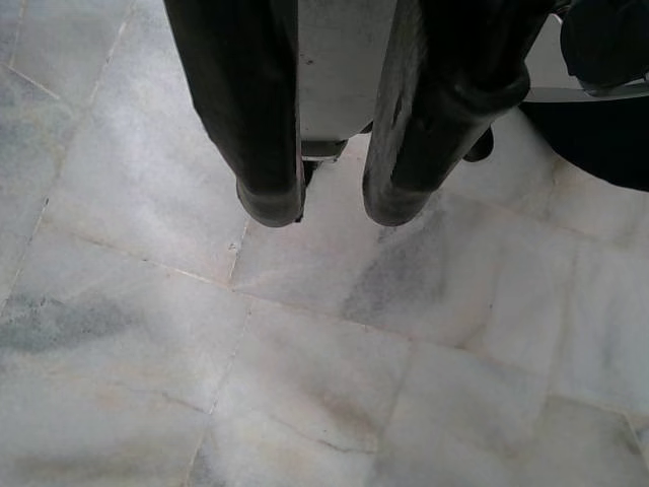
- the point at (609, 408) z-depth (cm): 71.0
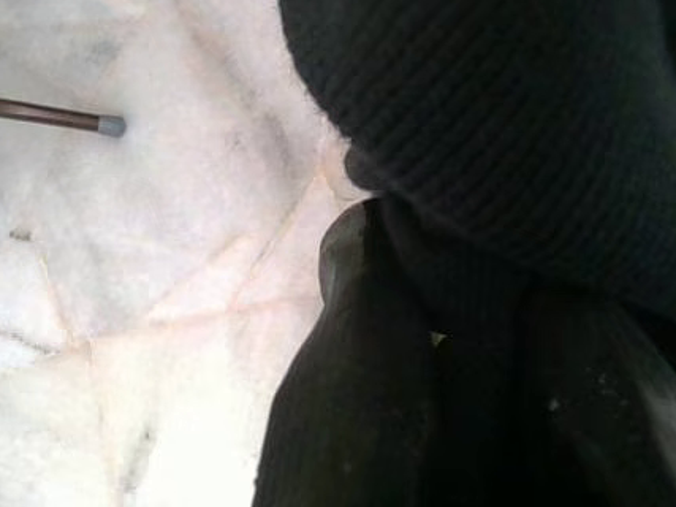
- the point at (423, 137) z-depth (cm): 5.6
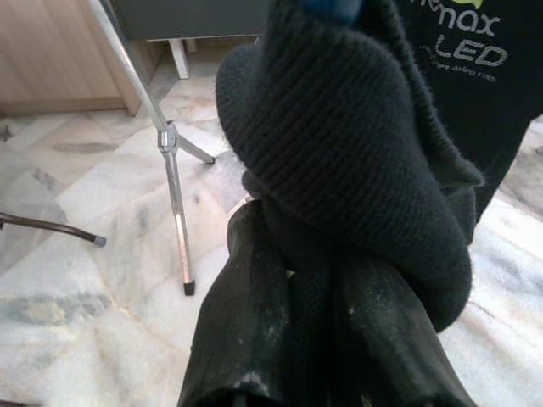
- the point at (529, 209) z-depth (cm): 91.3
